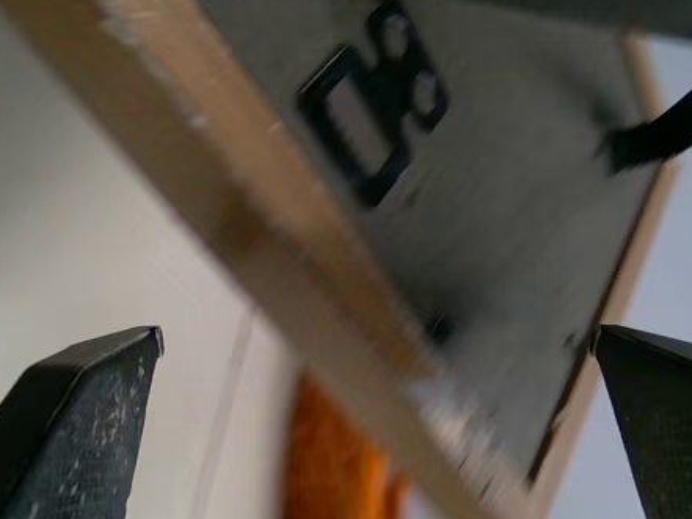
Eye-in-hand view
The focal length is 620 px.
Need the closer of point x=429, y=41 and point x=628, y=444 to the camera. Point x=628, y=444
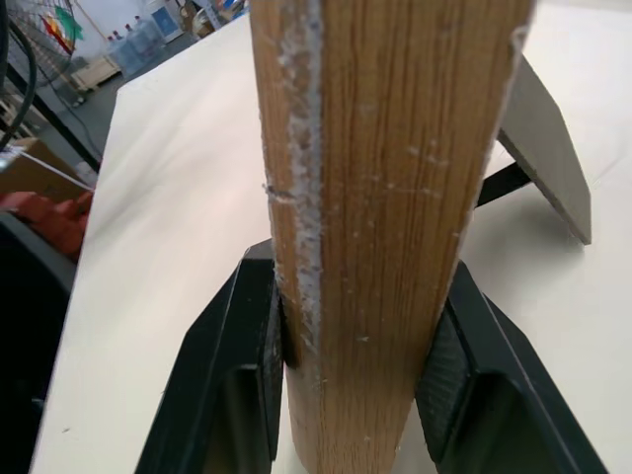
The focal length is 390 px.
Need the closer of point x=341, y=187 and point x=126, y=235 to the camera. Point x=341, y=187
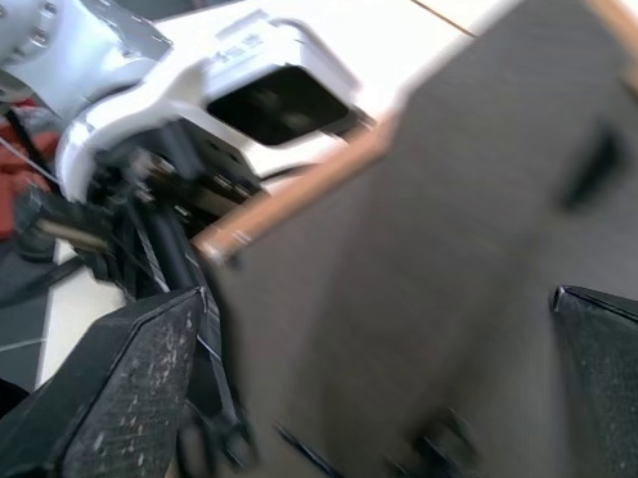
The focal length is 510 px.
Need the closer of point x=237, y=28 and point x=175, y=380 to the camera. Point x=175, y=380
